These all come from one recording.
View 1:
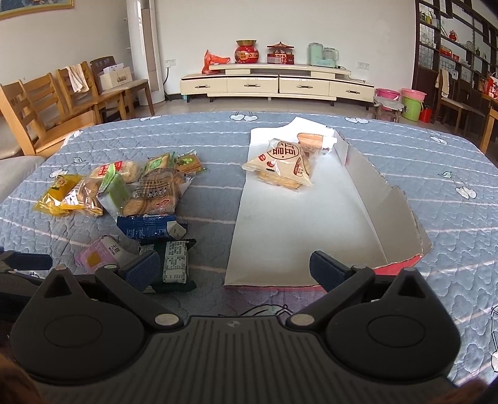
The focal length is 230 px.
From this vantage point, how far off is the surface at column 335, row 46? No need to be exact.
7 feet
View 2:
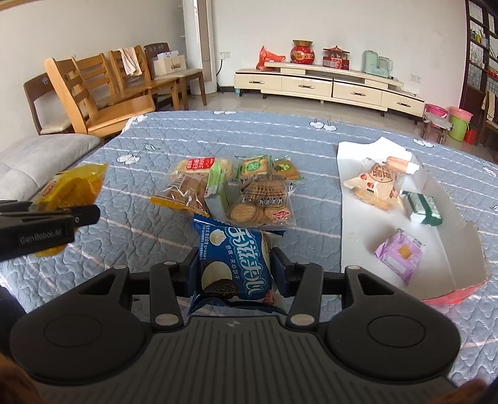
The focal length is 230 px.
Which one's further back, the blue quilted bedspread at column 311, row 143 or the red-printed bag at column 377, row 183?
The blue quilted bedspread
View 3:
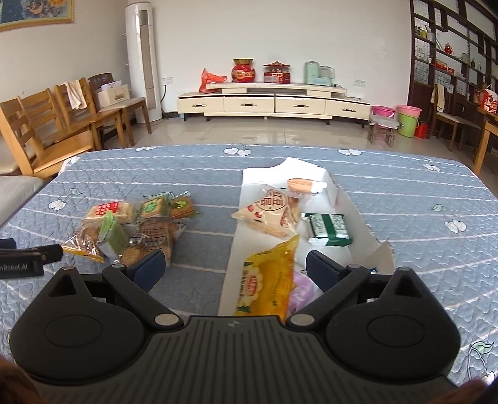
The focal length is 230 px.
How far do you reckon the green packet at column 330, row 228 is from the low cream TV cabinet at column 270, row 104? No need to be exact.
8 feet
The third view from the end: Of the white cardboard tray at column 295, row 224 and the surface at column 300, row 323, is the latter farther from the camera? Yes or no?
No
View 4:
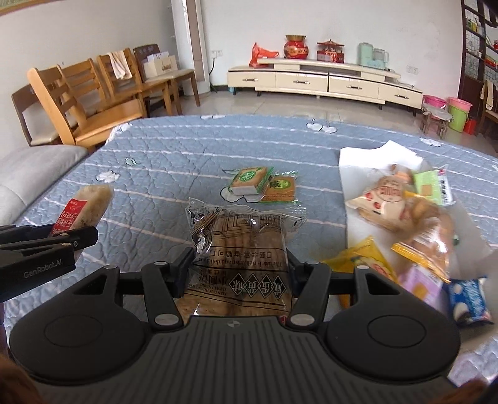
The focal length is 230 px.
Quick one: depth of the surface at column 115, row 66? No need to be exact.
5 feet
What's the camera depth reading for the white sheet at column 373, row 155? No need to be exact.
1 foot
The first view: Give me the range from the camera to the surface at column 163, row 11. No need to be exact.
7 feet
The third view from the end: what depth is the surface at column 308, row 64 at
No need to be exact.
7 feet
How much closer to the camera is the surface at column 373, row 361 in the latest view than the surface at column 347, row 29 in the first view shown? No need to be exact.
6 feet
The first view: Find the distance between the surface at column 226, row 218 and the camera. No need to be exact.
1 foot
